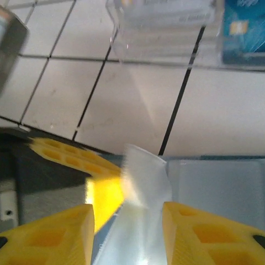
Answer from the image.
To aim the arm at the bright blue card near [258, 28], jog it 92 millimetres right and 72 millimetres up.
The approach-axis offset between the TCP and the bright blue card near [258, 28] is 100 millimetres.
